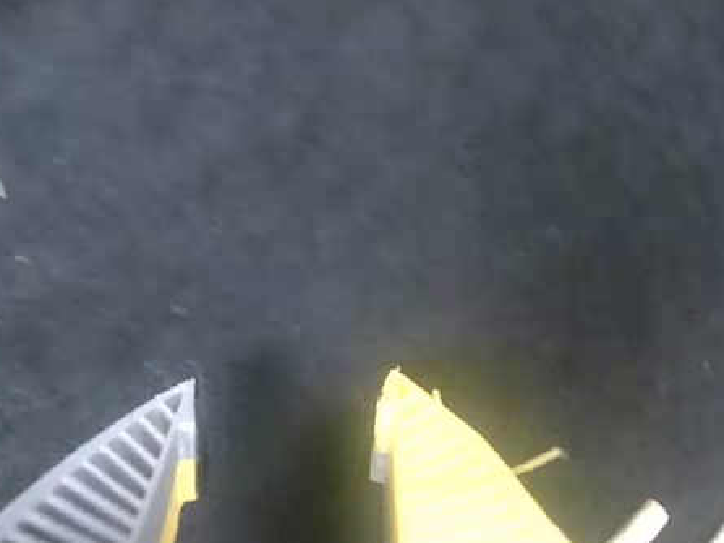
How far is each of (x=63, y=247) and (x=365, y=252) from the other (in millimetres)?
55

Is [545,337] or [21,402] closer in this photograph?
[21,402]

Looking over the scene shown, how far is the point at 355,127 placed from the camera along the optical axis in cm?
13.5

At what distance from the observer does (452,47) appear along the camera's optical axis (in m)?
0.136

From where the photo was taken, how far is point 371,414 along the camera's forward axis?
145 millimetres

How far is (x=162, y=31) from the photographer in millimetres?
124

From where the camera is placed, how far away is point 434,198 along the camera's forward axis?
14.1 centimetres

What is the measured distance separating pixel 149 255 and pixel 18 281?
0.077ft

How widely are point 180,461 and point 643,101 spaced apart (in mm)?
106

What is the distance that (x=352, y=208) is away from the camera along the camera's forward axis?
137mm

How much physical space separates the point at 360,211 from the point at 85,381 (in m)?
0.060

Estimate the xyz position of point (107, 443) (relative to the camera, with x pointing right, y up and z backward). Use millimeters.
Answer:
(-37, -25, -103)

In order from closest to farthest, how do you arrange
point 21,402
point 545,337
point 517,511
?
point 517,511, point 21,402, point 545,337

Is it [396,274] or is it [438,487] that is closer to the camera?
[438,487]

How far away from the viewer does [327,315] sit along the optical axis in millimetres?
140

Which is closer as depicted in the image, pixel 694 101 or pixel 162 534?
pixel 162 534

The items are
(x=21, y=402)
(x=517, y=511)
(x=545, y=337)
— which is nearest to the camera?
(x=517, y=511)

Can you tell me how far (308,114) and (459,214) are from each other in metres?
0.034

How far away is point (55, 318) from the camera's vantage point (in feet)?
0.420

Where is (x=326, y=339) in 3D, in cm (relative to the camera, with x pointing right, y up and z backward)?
(-0.7, -1.3, -14.0)

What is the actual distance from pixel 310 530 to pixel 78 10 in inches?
4.16

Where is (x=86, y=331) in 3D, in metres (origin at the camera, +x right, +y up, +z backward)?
(-0.050, -0.011, -0.130)

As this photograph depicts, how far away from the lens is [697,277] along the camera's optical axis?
0.511 feet
